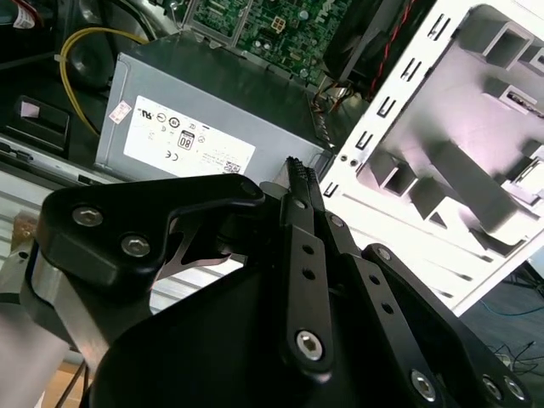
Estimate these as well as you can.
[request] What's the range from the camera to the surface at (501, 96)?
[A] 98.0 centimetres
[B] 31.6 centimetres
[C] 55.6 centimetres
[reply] B
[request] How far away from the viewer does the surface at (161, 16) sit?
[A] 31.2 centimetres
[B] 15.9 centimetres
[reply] A
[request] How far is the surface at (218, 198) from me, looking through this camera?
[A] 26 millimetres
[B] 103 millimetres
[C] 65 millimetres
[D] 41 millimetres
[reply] B
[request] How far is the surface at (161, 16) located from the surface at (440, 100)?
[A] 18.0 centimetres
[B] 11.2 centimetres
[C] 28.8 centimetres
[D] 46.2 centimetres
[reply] C
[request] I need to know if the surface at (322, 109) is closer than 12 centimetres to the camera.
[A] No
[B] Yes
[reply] A
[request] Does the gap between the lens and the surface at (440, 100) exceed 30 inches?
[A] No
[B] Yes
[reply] A
